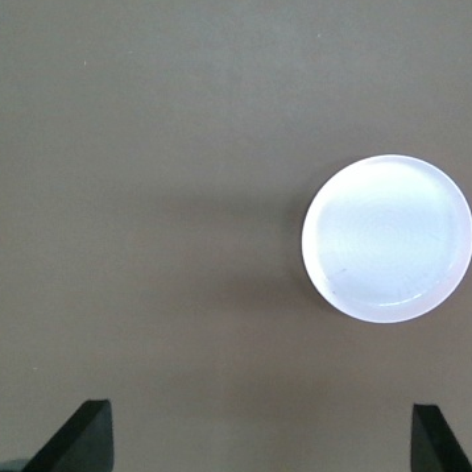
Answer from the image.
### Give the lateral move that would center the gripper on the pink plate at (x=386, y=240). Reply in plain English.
Probably 11.0 cm to the right.

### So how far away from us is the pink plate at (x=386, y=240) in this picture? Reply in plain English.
Maybe 56.4 cm.

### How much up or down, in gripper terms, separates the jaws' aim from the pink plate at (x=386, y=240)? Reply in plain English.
0.2 cm up in the wrist view.

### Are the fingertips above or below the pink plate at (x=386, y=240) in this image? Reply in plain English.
The fingertips appear below the pink plate at (x=386, y=240) in the image.

